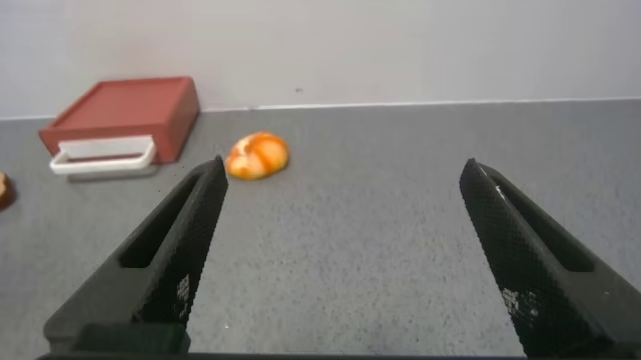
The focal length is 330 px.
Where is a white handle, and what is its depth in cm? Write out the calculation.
Position in the image: (116, 146)
Edges: (52, 159), (155, 151)
Apparent size = sqrt((155 - 52)^2 + (159 - 151)^2) = 103 px
Actual size: about 15.7 cm
Depth = focal length * actual size / apparent size = 330 * 15.7 / 103 = 50.3 cm
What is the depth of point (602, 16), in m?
0.645
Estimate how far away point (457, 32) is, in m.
0.655
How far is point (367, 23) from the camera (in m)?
0.640
